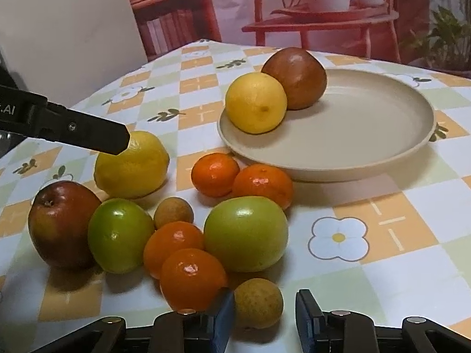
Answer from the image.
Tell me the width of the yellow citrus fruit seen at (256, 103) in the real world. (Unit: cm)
5.7 cm
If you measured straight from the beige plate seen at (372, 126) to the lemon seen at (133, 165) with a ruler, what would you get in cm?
21.1 cm
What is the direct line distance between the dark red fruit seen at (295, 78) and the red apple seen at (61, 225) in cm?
23.5 cm
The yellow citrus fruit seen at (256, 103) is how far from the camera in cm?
28.4 cm
